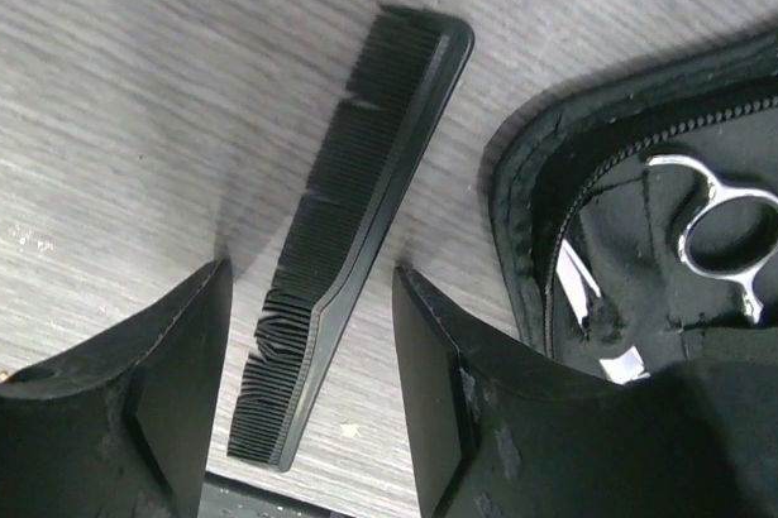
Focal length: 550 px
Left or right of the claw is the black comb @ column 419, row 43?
right
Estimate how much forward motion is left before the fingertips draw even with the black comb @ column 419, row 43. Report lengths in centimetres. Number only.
1.7
